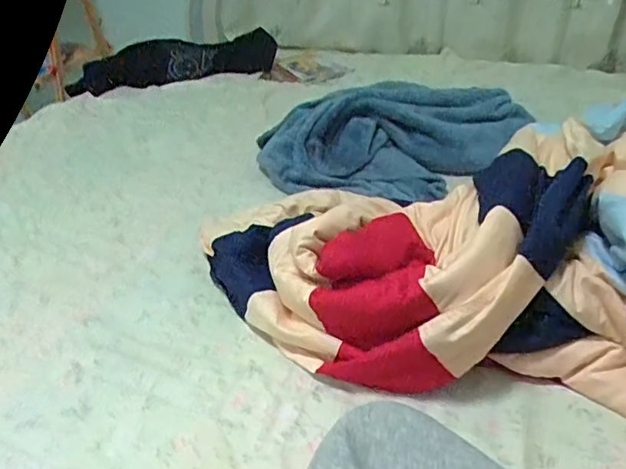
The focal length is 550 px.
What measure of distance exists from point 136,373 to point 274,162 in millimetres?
515

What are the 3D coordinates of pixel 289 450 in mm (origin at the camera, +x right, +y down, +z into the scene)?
(-25, 233, 591)

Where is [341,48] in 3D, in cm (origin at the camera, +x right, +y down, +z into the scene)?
(9.0, -59.9, 176.3)

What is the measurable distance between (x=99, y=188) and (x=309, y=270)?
0.611m

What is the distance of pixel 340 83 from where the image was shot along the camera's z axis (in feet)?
5.091

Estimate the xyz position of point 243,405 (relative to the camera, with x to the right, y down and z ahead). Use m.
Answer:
(-0.081, 0.201, 0.641)

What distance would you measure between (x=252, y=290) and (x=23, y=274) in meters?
0.374

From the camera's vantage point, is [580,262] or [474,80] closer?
[580,262]

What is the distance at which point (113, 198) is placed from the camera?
1.040 meters

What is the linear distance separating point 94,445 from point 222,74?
123.1 cm

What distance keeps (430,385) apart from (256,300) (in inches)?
9.65

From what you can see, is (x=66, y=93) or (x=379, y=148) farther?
(x=66, y=93)

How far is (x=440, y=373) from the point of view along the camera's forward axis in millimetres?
607

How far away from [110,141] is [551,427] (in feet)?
3.512

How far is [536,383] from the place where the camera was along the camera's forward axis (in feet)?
2.124

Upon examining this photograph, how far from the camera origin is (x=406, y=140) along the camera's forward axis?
104.1cm

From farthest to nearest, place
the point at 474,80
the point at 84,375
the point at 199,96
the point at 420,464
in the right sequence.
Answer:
the point at 474,80
the point at 199,96
the point at 84,375
the point at 420,464

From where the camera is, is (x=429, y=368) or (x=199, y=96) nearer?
(x=429, y=368)

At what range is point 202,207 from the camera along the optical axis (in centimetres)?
100.0

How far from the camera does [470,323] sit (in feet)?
1.881

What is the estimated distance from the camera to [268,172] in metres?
1.068

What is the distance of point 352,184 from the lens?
41.14 inches

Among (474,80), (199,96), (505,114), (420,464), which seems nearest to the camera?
(420,464)
